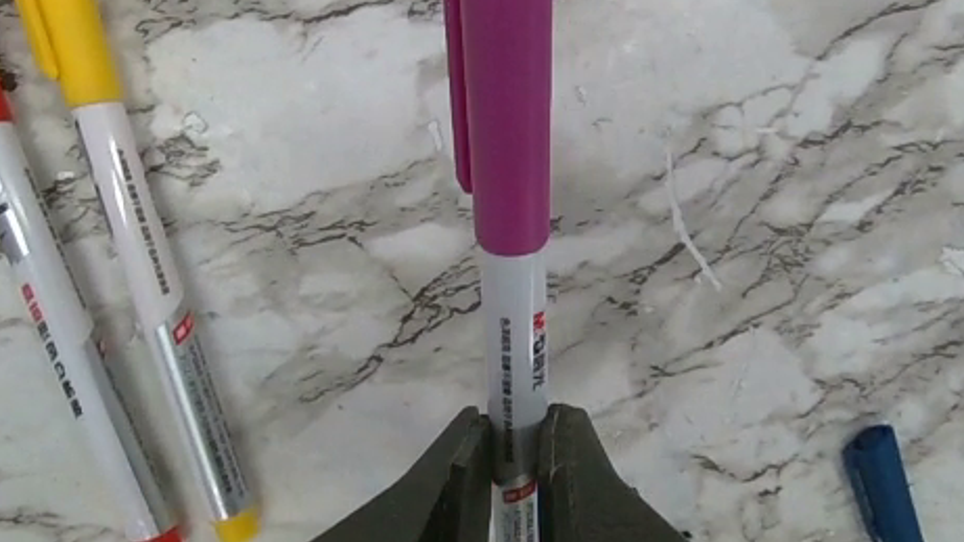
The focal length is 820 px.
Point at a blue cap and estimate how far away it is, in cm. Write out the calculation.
Location: (873, 459)
Edges: (857, 504), (908, 490)
Apparent span = sqrt((908 - 857)**2 + (504 - 490)**2) = 53 px
Real span ~ 1.4 cm
Depth = focal length * real span / apparent span = 820 * 1.4 / 53 = 21.7 cm
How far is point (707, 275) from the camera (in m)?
0.211
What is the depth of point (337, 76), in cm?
18.2
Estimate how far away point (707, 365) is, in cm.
21.6
